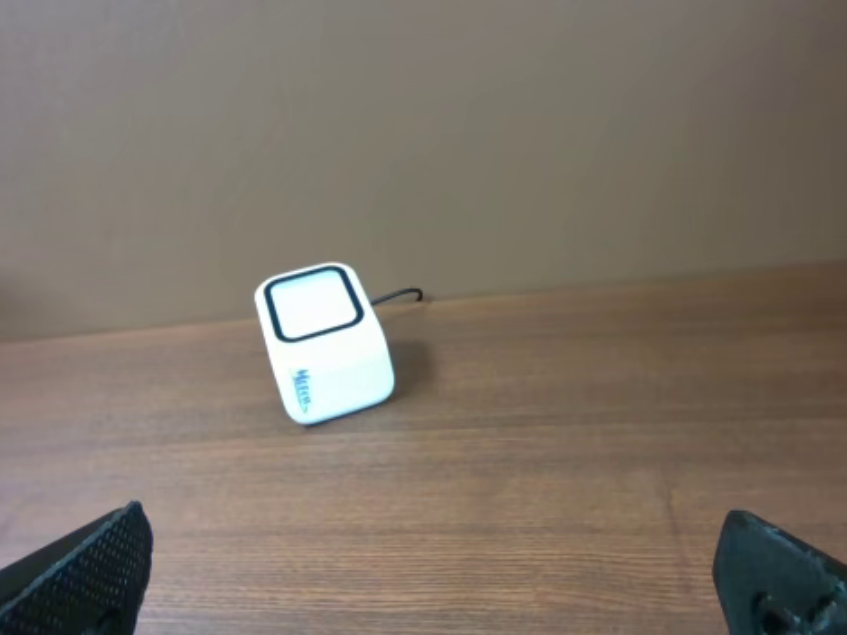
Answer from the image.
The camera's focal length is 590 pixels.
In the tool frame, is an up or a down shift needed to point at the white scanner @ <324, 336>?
Shift down.
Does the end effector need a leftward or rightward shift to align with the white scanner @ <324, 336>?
Easy: left.
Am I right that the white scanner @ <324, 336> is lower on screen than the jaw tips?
No.
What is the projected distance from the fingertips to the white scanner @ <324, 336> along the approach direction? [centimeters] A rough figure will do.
34 cm or so.
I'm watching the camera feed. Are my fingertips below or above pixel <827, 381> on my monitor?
The fingertips appear below pixel <827, 381> in the image.
